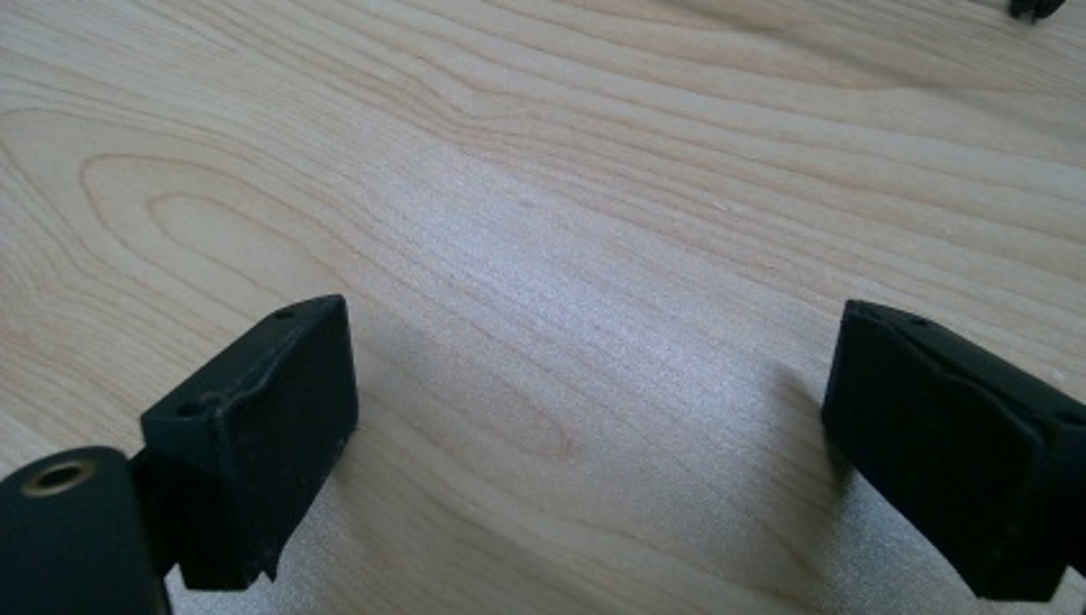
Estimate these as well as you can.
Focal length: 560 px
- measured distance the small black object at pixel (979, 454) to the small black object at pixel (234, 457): 3.6 in
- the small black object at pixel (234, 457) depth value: 2.6 in
